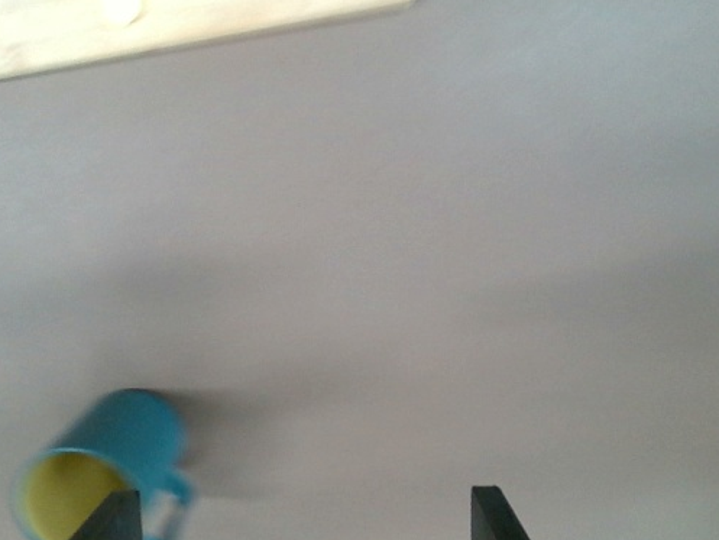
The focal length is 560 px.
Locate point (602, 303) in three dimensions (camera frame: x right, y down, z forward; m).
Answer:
(0.178, 0.025, 0.413)

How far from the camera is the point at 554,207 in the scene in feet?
1.30

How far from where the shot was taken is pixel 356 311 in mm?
411

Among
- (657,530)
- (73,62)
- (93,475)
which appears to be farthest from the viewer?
(657,530)

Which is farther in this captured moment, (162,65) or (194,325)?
(194,325)

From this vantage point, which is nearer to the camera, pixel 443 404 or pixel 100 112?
pixel 100 112

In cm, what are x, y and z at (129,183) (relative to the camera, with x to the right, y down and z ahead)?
(-16.1, -6.1, 38.9)

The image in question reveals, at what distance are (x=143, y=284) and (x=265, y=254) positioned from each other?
0.09 metres

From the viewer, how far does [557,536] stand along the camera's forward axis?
0.45m

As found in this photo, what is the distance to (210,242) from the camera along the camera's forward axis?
1.307 feet

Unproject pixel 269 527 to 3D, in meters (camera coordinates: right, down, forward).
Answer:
(-0.073, 0.211, 0.446)

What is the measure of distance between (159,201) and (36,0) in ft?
0.47

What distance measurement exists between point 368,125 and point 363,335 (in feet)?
0.49

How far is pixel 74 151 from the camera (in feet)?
1.26

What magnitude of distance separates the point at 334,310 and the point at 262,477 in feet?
0.49

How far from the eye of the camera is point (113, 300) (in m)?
0.41

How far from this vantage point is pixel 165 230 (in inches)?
15.60

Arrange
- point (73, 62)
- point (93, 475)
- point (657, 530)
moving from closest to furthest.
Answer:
point (73, 62), point (93, 475), point (657, 530)

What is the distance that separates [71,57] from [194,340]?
20.9cm

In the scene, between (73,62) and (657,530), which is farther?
(657,530)

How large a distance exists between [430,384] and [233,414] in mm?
153

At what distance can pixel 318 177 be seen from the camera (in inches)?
15.39

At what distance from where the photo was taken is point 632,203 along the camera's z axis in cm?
39.8
